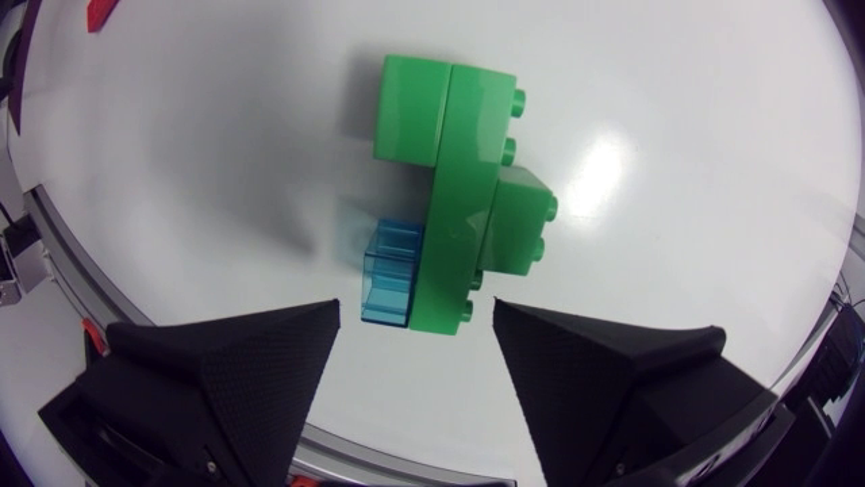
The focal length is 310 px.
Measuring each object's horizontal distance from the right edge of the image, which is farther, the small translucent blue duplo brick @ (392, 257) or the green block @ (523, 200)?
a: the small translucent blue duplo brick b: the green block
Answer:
a
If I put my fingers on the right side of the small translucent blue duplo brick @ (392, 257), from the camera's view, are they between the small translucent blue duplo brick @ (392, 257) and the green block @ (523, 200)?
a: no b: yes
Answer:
b
